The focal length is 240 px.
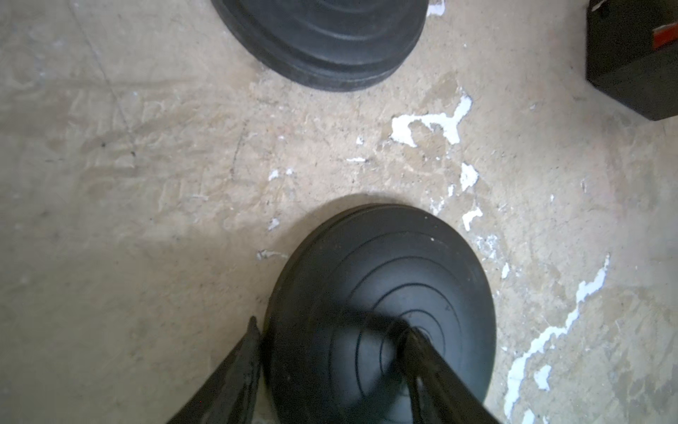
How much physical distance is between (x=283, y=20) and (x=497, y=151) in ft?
0.458

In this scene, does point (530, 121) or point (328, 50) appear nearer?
point (328, 50)

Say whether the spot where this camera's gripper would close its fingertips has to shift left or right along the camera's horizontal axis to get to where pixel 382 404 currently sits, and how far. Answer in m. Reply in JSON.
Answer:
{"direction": "right", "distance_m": 0.017}

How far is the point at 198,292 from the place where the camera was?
3.61 inches

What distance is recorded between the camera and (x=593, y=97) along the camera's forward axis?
0.188 meters

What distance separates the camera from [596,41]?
0.606 feet

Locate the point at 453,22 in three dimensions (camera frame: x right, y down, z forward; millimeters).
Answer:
(72, -108, 146)

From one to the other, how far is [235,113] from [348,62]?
0.053 metres

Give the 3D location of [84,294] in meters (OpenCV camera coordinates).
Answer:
(-0.087, 0.027, 0.081)

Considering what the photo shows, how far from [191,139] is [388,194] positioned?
0.300ft

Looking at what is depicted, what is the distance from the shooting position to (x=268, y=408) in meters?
0.097

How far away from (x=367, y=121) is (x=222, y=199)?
0.254 feet

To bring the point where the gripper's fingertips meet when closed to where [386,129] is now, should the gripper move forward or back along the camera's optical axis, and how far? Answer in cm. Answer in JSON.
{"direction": "forward", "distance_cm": 3.0}

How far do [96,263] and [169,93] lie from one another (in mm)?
64

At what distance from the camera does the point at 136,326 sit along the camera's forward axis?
85 mm

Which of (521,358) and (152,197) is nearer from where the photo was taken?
(152,197)

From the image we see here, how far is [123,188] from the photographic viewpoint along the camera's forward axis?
8.7 cm

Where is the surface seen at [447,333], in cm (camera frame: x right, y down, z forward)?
(4.9, 5.1, 10.4)

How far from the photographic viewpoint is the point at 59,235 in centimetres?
8.0

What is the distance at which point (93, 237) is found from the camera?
83mm

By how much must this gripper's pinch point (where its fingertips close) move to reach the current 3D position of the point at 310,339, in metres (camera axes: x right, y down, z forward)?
(-0.010, -0.005, -0.007)

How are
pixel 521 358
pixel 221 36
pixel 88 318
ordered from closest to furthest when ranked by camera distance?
pixel 88 318
pixel 221 36
pixel 521 358

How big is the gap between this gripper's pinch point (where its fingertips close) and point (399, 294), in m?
0.031

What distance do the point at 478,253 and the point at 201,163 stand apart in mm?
150

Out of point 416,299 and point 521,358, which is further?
point 521,358

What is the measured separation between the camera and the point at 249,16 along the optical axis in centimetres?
9.3

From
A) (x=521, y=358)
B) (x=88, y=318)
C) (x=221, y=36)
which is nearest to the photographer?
(x=88, y=318)
